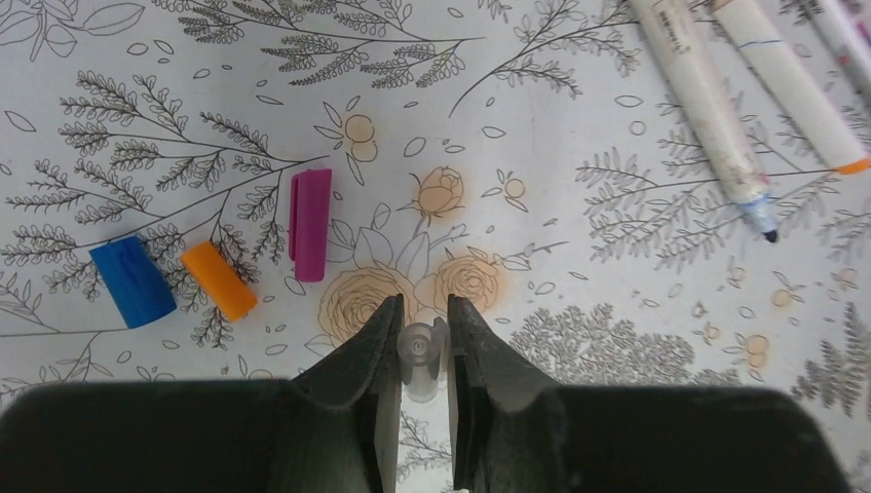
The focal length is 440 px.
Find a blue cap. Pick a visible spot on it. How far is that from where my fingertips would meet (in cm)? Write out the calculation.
Where the fingertips would meet: pixel (431, 307), depth: about 14.9 cm
Blue cap: pixel (135, 281), depth: about 15.3 cm
Forward = object depth - fingertip depth = 15.3 - 14.9 = 0.4 cm
Right of the fingertips: about -10.3 cm
Down from the fingertips: about -0.8 cm
Distance = sqrt(forward^2 + right^2 + down^2) = sqrt(0.4^2 + (-10.3)^2 + (-0.8)^2) = 10.3 cm
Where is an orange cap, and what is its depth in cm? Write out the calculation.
Location: (222, 285)
Opposite edges: (192, 249), (245, 312)
Apparent size = sqrt((245 - 192)^2 + (312 - 249)^2) = 82 px
True size: about 3.0 cm
Depth = focal length * true size / apparent size = 440 * 3.0 / 82 = 16.1 cm
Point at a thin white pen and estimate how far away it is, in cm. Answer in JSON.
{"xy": [676, 41], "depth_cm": 15.8}
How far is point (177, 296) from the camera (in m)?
0.17
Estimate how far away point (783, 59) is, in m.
0.17
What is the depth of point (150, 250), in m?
0.16
